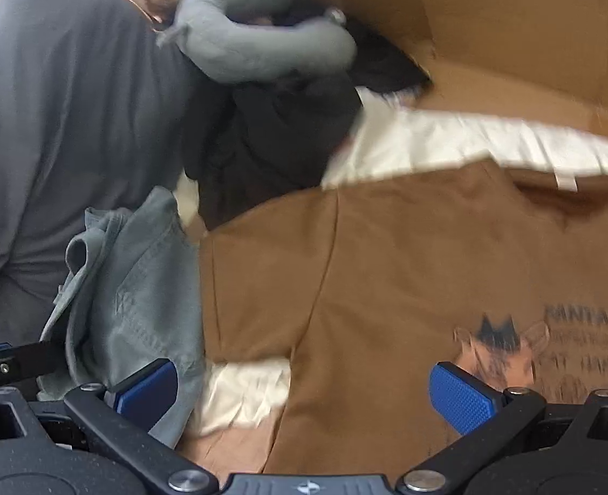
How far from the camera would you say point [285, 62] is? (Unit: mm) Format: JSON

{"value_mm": 510}

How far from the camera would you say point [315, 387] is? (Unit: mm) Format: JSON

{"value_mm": 406}

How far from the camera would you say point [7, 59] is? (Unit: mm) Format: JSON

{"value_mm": 419}

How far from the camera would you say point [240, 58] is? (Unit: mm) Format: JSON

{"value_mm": 506}

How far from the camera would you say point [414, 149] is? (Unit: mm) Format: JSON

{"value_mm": 503}

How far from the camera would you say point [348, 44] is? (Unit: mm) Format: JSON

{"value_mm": 581}

